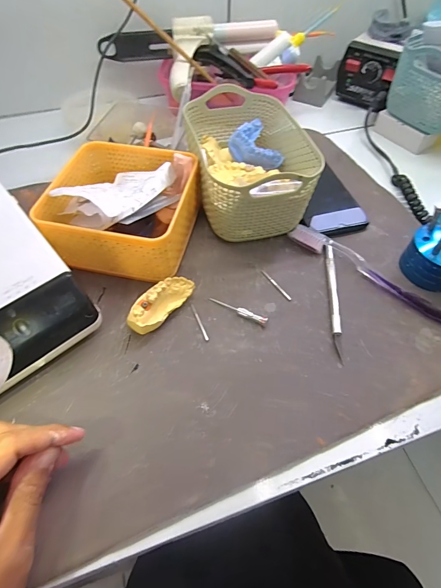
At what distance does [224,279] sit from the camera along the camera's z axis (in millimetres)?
342

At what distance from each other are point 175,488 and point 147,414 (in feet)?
0.182

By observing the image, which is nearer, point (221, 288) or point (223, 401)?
point (223, 401)

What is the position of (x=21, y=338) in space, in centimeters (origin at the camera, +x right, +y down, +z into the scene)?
(-14.2, 3.1, 24.6)

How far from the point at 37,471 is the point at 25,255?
178mm

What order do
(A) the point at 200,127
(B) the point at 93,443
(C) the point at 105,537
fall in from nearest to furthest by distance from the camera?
(C) the point at 105,537, (B) the point at 93,443, (A) the point at 200,127

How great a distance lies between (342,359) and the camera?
0.295 metres

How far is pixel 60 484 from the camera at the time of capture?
0.240 metres

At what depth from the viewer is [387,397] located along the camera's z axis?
0.280 metres

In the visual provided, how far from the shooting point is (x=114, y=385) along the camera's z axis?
0.918ft

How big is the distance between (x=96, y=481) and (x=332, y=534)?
885 mm

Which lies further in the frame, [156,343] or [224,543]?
[224,543]

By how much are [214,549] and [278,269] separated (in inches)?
16.40

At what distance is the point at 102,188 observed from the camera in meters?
0.356

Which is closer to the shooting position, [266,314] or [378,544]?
[266,314]

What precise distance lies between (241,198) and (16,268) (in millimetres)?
204

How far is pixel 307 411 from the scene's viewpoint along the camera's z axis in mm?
271

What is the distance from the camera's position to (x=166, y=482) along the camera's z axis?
9.55 inches

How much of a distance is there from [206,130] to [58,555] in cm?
42.1

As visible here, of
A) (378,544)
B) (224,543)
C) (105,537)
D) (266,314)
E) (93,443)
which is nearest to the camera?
(105,537)

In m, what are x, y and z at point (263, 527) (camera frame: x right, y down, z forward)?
(0.060, 0.324, 0.485)

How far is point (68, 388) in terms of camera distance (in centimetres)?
27.9

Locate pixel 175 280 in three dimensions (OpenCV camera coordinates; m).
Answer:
(-0.041, -0.013, 0.310)
